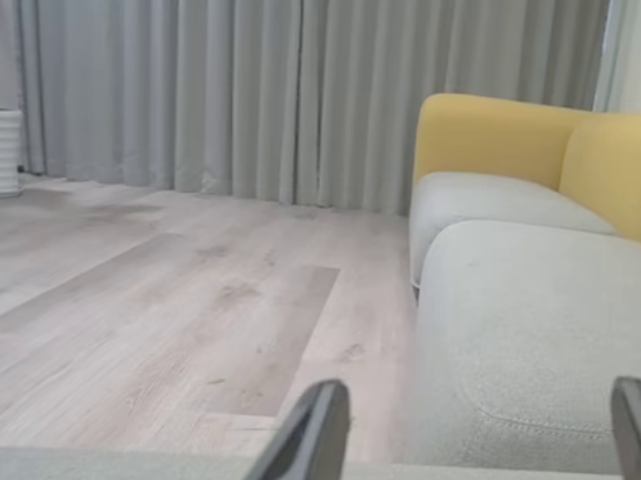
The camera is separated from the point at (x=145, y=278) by 7 ft.
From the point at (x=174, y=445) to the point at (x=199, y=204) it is 8 ft.
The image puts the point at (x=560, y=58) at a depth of 11 ft.
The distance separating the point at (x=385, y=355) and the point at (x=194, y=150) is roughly 8 ft.
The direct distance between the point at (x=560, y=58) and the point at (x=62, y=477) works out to 12 ft.
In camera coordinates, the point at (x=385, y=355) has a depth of 5 ft.
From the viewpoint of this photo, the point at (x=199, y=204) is 11 ft away.
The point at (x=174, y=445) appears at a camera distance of 4 ft.
